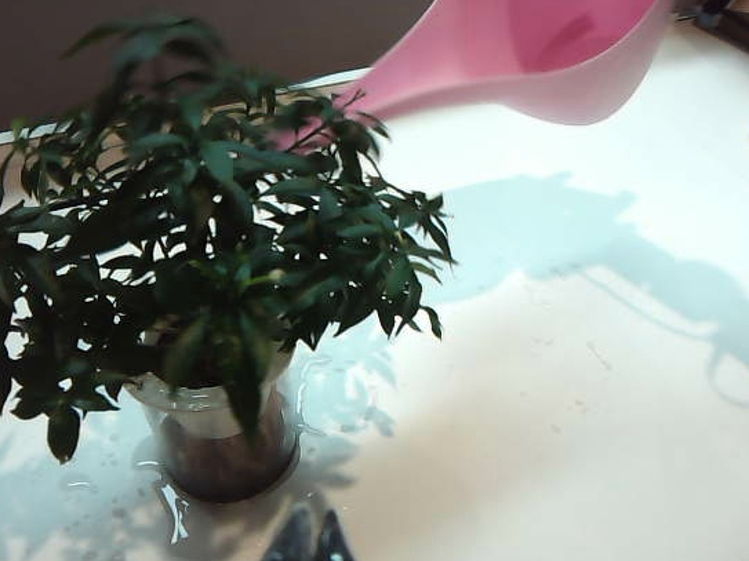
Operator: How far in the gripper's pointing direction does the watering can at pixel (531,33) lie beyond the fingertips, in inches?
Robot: 15.7 in
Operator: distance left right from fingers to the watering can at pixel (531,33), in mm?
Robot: 111 mm to the right
